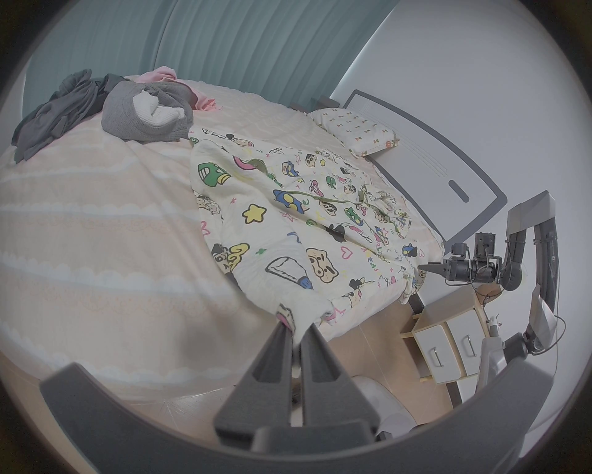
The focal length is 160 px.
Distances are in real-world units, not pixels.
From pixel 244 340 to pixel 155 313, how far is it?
0.239ft

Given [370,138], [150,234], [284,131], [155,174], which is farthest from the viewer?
[370,138]

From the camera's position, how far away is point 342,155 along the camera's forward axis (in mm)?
661

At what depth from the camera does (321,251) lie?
0.202m

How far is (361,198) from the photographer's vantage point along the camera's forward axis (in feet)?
1.301

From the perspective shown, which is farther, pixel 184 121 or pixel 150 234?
pixel 184 121

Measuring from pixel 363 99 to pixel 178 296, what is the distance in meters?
1.641

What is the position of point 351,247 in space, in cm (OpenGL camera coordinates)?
(8.7, -1.7, -23.6)

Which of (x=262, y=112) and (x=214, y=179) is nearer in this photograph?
(x=214, y=179)

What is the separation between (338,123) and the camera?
0.953m

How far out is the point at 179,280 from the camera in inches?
4.42

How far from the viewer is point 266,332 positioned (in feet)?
0.402

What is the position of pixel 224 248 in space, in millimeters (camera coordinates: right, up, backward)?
(-62, -10, -134)

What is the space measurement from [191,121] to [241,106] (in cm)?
39.5

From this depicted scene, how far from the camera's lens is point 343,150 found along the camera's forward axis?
30.30 inches

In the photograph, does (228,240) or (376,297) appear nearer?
(228,240)

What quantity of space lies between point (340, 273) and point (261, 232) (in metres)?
0.117

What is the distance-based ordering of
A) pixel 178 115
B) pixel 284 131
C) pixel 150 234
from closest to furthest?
pixel 150 234, pixel 178 115, pixel 284 131

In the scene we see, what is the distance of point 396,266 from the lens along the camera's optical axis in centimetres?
27.0

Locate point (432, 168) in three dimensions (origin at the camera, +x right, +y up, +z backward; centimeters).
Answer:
(80.6, 40.1, -70.8)

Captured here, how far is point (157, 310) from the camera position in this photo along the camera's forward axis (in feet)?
0.299

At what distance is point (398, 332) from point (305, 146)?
103.6 centimetres

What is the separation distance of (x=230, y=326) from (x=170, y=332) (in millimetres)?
47
